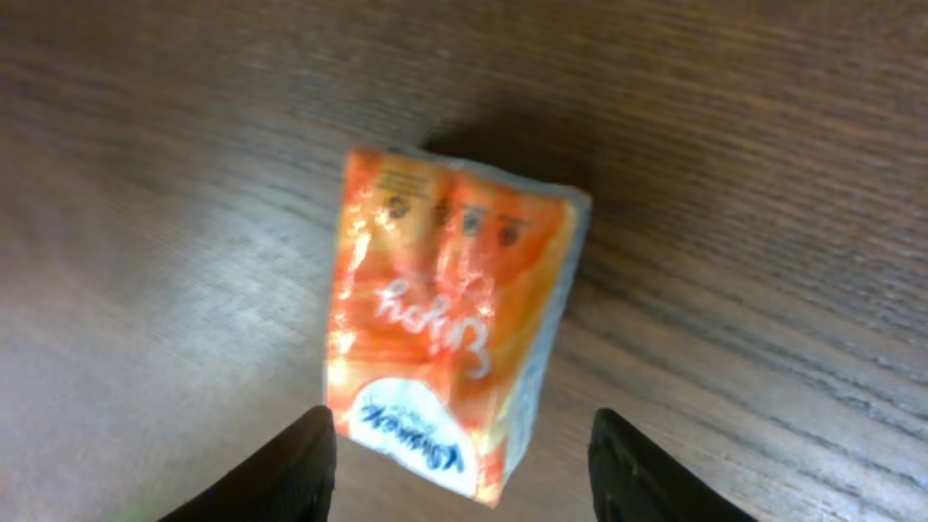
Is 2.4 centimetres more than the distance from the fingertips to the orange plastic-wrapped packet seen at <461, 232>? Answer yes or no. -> No.
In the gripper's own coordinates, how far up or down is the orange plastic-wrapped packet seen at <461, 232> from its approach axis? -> Up 3.8 centimetres.
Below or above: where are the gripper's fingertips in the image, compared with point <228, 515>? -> Above.
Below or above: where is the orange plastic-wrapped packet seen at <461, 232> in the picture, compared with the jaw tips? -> Above.
